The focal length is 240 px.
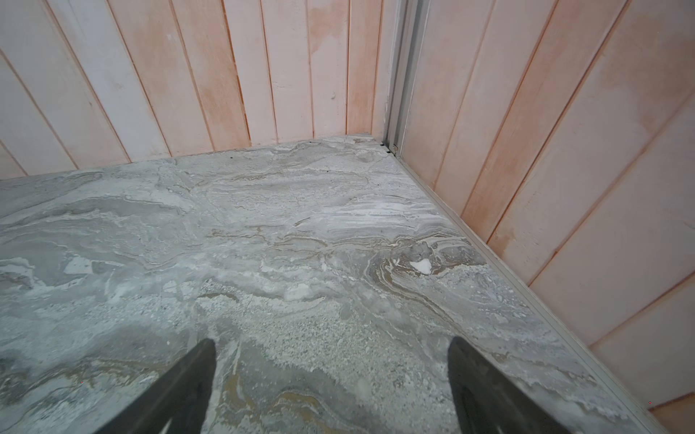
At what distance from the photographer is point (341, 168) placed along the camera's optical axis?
39.5 centimetres

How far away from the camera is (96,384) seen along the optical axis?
0.583 feet

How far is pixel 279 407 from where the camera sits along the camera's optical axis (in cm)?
16.8

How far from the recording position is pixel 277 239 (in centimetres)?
28.1

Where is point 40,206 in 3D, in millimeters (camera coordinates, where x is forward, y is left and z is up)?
(329, 391, 6)

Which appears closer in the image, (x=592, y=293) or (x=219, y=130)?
(x=592, y=293)

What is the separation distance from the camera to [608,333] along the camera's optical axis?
0.210m

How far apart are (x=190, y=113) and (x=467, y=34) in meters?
0.422

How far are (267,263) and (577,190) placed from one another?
0.310 meters

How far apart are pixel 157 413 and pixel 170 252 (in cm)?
24.4

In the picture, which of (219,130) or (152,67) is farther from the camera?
(219,130)

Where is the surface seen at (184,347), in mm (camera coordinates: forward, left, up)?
(197, 117, -103)

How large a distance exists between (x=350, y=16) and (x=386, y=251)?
0.354m

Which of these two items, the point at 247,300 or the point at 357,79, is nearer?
the point at 247,300

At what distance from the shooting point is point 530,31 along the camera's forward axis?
0.247m

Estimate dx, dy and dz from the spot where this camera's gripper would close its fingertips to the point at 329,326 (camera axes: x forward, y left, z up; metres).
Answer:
(0.113, 0.000, -0.041)

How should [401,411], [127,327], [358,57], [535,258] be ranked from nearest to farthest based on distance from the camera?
[401,411] < [127,327] < [535,258] < [358,57]

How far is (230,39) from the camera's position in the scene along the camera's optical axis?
0.365 m

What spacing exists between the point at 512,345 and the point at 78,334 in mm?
358

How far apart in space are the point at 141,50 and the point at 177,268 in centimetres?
30.5

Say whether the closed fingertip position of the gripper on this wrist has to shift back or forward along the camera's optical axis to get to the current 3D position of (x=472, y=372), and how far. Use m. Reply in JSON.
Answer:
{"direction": "back", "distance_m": 0.017}

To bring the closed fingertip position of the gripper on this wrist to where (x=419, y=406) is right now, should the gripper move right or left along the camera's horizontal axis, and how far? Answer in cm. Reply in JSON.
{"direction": "right", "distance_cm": 6.3}

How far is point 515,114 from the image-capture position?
10.85 inches

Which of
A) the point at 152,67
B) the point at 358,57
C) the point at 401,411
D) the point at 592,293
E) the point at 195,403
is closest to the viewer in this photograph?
the point at 195,403

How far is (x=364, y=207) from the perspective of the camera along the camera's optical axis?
0.322m

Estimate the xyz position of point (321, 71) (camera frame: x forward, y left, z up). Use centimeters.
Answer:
(41.9, 1.5, 22.6)

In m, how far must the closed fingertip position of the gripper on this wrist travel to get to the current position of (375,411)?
0.110
